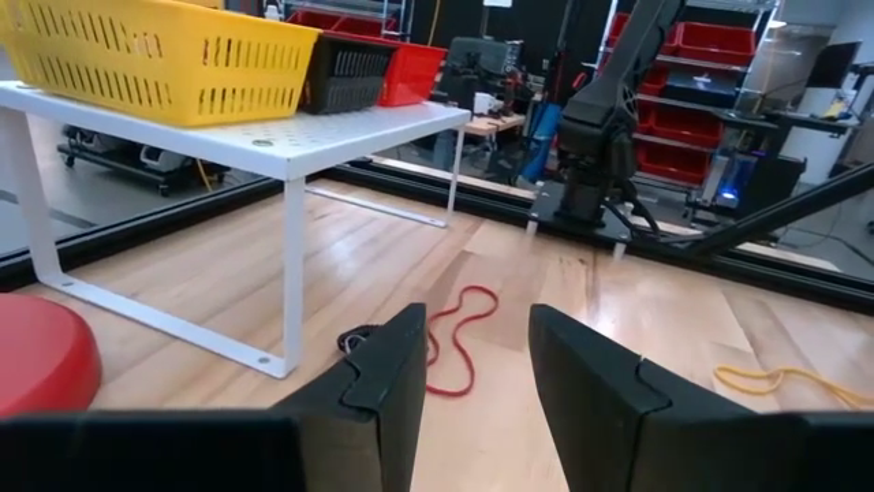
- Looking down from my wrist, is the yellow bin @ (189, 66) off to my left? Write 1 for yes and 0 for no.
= 1
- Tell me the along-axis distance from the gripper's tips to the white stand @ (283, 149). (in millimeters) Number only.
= 128
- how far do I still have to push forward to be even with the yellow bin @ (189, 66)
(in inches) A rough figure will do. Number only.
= 5
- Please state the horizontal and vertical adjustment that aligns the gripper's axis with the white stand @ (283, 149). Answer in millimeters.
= left: 90 / up: 27
